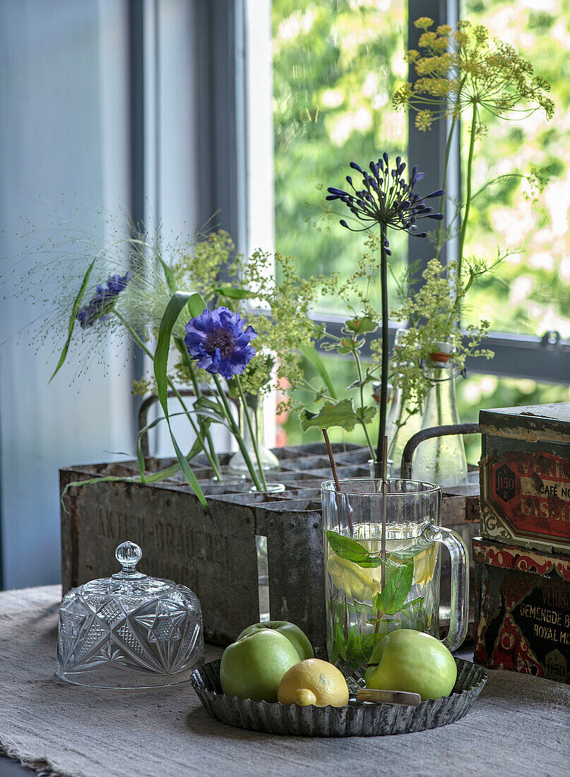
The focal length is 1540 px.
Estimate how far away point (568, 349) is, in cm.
202.7
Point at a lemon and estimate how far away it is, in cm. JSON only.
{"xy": [313, 684], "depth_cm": 124.4}
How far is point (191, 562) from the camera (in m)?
1.567
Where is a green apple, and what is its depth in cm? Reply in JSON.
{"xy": [412, 665], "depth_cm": 125.5}
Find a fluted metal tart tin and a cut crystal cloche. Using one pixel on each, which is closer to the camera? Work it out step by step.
Fluted metal tart tin: pixel (340, 716), depth ~ 124.1 cm
Cut crystal cloche: pixel (130, 630), depth ~ 140.4 cm
Comparison: 124.1 < 140.4
Closer to the camera: fluted metal tart tin
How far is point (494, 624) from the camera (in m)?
1.432
